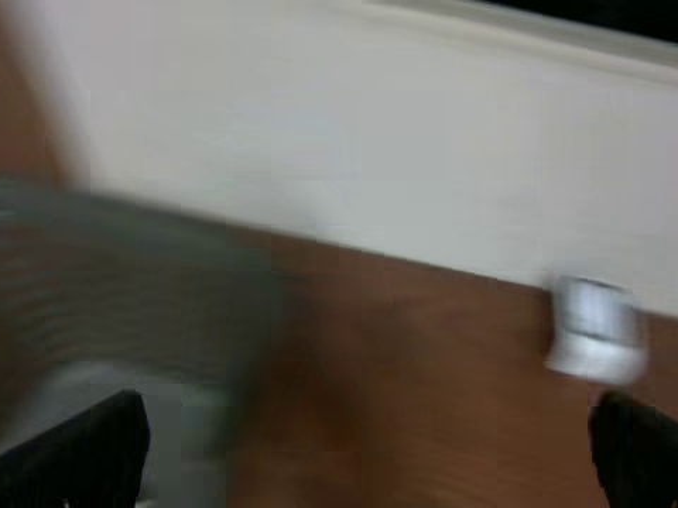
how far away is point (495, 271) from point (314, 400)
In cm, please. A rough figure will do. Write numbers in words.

thirty-five centimetres

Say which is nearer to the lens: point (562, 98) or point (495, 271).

point (562, 98)

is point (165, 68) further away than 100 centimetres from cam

nope

